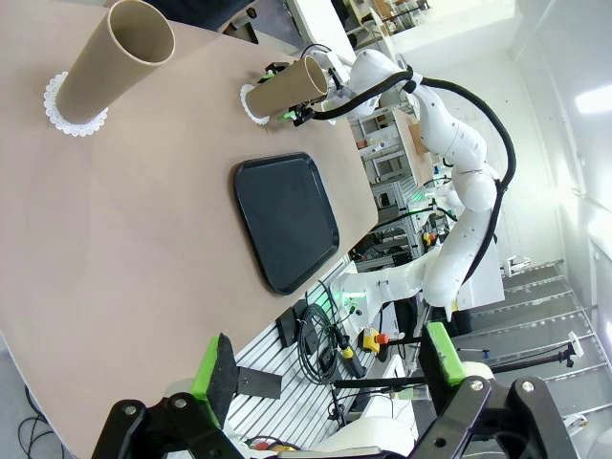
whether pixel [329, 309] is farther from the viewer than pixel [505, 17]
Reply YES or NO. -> NO.
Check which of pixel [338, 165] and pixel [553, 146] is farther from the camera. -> Pixel [553, 146].
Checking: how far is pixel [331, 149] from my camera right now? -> Approx. 1.012 m.
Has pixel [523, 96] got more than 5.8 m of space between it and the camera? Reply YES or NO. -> NO.
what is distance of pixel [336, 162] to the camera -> Approx. 1.030 m.
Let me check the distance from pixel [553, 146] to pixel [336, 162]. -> Approx. 4.288 m.
